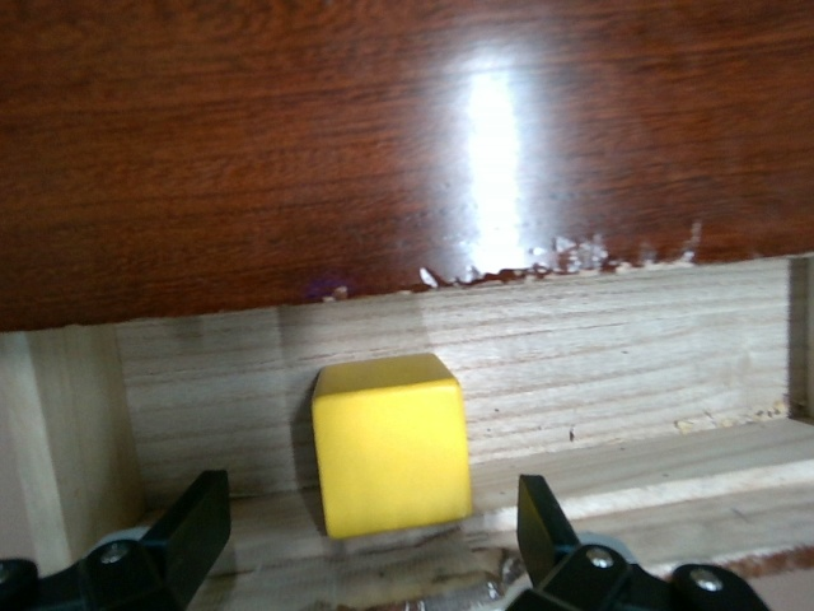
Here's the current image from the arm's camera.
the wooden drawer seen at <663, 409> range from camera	22.1 cm.
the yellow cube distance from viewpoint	15.7 cm.
